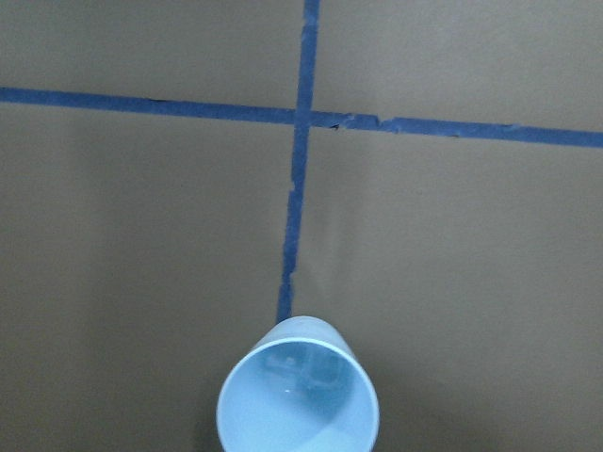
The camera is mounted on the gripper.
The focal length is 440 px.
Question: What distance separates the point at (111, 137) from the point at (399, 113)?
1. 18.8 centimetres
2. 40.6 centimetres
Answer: 1

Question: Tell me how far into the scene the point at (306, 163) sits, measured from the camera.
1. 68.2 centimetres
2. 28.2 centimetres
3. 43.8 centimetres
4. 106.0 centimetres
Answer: 2

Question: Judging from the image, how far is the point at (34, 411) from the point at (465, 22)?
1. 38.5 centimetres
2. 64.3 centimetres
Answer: 1

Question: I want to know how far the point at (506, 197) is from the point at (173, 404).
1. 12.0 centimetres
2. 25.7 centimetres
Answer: 2

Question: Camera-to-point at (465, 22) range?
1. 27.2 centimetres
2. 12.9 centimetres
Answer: 1

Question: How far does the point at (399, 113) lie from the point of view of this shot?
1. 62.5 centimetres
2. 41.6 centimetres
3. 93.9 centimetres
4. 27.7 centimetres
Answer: 4

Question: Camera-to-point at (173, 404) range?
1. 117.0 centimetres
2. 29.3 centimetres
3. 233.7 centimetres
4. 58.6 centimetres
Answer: 2

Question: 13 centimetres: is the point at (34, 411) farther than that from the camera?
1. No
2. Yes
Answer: 2

